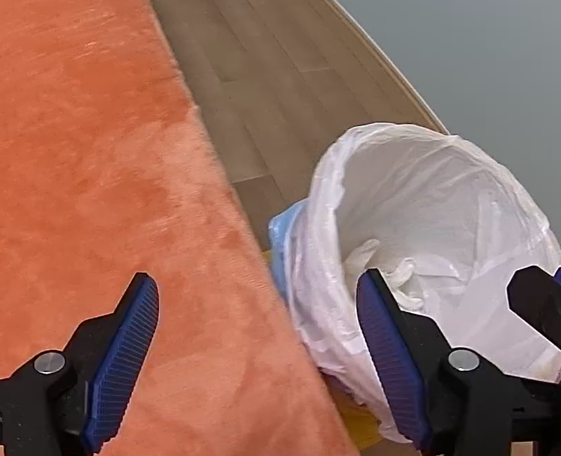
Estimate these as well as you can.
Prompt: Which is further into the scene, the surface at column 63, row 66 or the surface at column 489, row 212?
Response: It's the surface at column 489, row 212.

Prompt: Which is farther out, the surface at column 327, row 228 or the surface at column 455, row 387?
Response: The surface at column 327, row 228, it's more distant.

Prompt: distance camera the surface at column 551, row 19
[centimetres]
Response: Close to 69.6 cm.

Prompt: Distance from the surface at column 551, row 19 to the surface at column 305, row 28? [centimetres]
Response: Best guess: 79.5 cm.

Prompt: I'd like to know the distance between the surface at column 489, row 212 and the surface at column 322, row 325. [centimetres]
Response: Around 24.0 cm, point to point.

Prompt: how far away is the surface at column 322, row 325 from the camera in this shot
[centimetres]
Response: 25.4 cm from the camera.

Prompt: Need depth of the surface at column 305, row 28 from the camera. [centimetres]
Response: The depth is 126.9 cm.

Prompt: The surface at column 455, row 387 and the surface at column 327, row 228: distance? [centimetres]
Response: 20.1 cm

